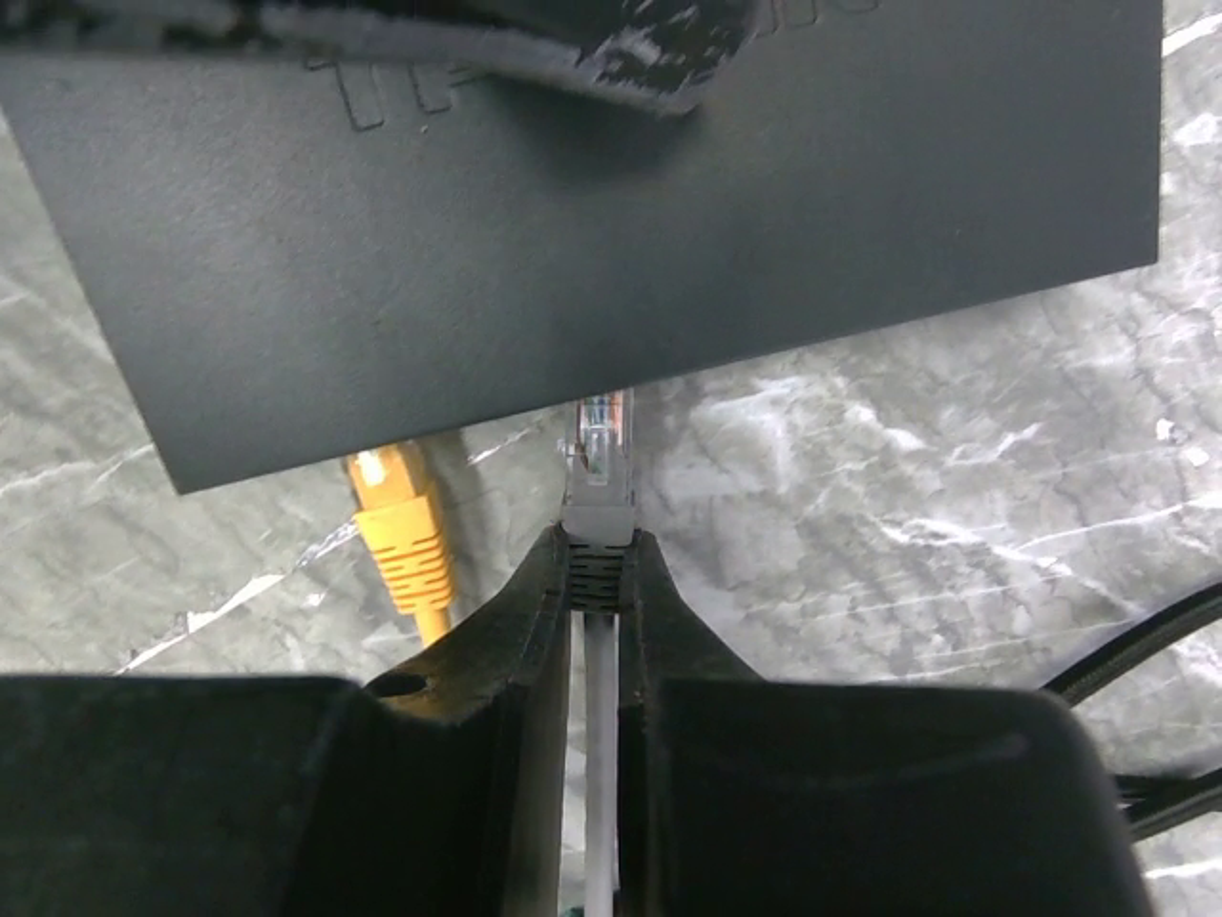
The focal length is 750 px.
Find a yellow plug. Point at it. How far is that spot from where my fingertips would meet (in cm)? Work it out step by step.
Where the fingertips would meet: pixel (598, 548), depth: about 14.9 cm
Yellow plug: pixel (396, 520), depth: about 12.9 cm
Ahead = object depth - fingertip depth = 12.9 - 14.9 = -2.0 cm
Right of the fingertips: about -3.4 cm
Down from the fingertips: about -0.7 cm
Straight-line distance = sqrt(ahead^2 + right^2 + down^2) = sqrt((-2.0)^2 + (-3.4)^2 + (-0.7)^2) = 4.0 cm
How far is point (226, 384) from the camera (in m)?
0.111
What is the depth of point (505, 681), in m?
0.075
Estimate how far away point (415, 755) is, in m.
0.042
